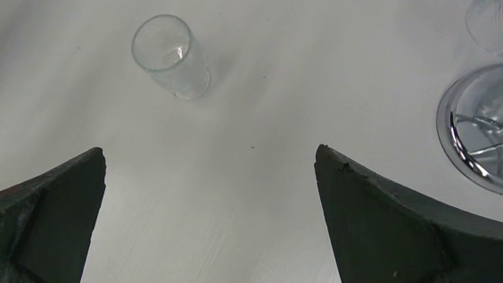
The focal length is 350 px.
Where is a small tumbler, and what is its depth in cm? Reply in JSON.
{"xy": [165, 50], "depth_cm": 42.0}
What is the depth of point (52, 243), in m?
0.099
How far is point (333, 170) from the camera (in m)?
0.127
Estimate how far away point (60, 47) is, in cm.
52.8
